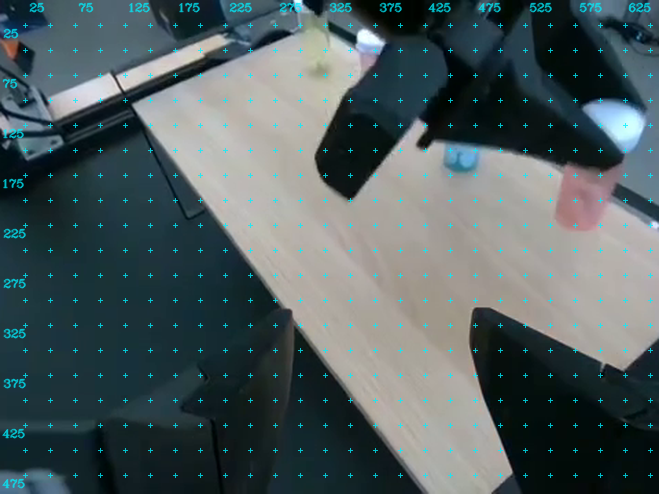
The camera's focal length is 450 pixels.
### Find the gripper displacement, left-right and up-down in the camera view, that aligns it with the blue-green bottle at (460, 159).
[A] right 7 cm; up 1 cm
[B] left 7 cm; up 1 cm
[A]

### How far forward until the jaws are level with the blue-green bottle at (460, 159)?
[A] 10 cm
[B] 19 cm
[B]

